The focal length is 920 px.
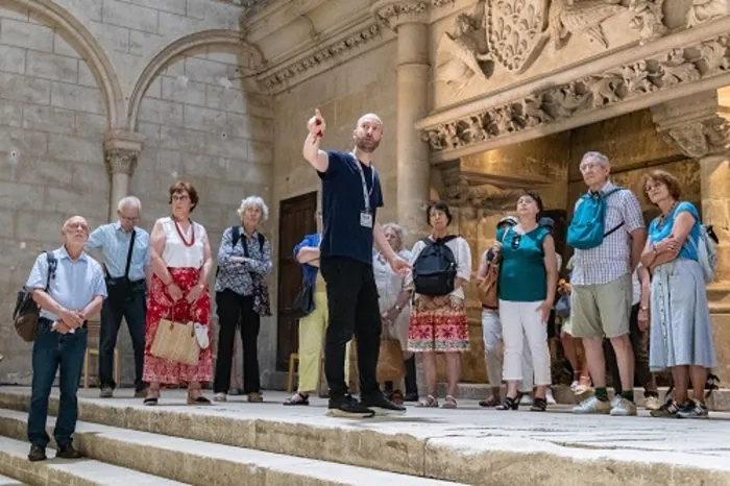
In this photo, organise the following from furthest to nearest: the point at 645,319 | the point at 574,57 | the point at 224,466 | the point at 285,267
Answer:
the point at 285,267 > the point at 574,57 > the point at 645,319 > the point at 224,466

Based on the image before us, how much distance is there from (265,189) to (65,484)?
25.3 ft

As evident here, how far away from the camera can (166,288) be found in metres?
6.14

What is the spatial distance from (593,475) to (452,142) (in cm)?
661

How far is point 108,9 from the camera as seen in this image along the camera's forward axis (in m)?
10.8

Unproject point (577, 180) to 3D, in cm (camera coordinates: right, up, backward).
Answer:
(230, 67, -991)

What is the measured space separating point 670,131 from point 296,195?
5470 millimetres

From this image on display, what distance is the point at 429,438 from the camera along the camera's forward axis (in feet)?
10.6

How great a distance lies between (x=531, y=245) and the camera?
5.93m

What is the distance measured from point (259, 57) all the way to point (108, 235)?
5.17 metres

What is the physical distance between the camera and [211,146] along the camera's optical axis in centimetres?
1154

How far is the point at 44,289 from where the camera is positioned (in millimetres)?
4891

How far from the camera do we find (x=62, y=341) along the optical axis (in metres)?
4.94

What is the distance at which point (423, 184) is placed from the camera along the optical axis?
9102 mm

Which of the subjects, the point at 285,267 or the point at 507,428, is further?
the point at 285,267

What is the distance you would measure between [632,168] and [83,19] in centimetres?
641

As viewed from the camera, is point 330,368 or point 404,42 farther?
point 404,42

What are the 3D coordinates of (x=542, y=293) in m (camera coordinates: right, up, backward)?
(1.15, -0.33, -5.91)

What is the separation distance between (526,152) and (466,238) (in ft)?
3.72

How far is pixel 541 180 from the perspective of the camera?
9820 mm

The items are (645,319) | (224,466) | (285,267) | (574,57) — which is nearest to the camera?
(224,466)

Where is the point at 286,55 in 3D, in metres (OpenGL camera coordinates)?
(-0.99, 2.35, -11.49)

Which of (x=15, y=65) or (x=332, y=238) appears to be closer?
(x=332, y=238)
